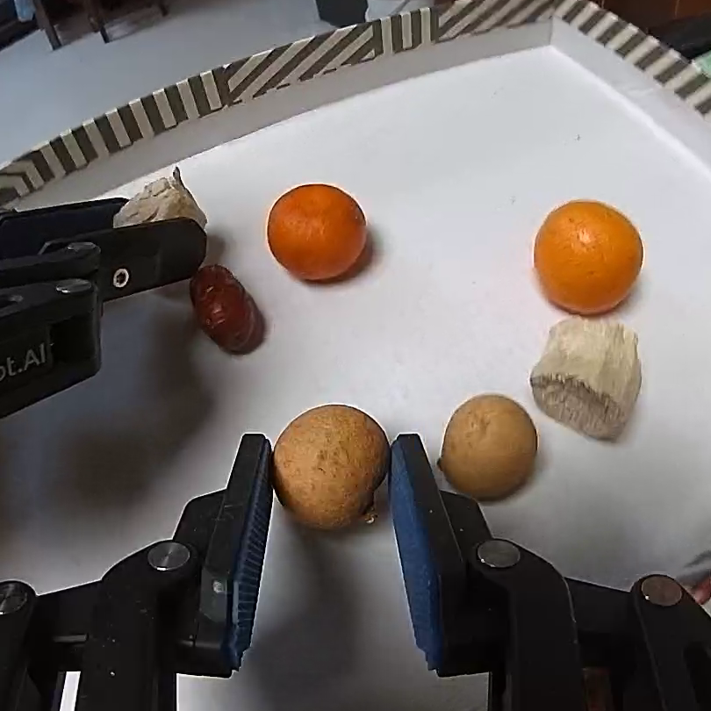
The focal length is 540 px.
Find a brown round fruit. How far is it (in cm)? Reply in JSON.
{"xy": [327, 465], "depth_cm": 10.9}
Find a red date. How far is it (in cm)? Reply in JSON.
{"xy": [226, 309], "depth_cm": 15.3}
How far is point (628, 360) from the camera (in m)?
0.115
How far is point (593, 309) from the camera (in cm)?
14.5
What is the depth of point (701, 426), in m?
0.126
